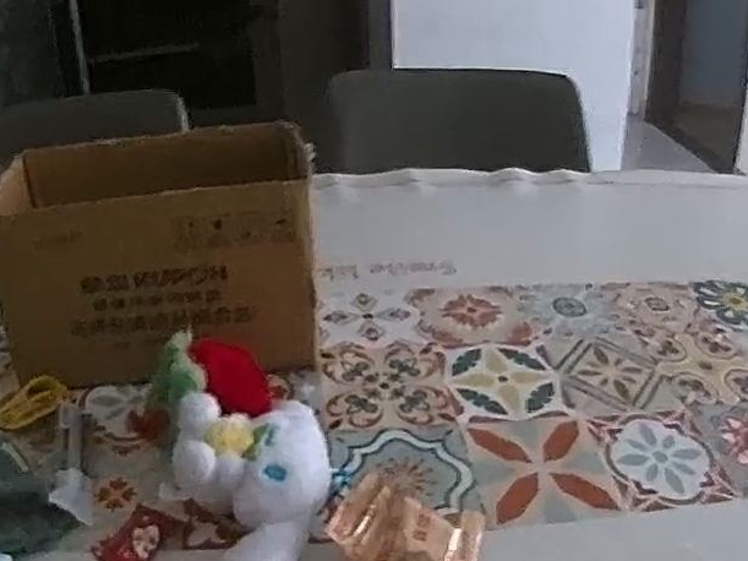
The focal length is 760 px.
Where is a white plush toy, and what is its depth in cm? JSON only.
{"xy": [268, 480], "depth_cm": 40.4}
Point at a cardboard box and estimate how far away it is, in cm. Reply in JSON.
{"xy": [113, 243], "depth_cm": 49.4}
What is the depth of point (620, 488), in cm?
44.2
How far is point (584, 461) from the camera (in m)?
0.466
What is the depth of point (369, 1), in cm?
148.0
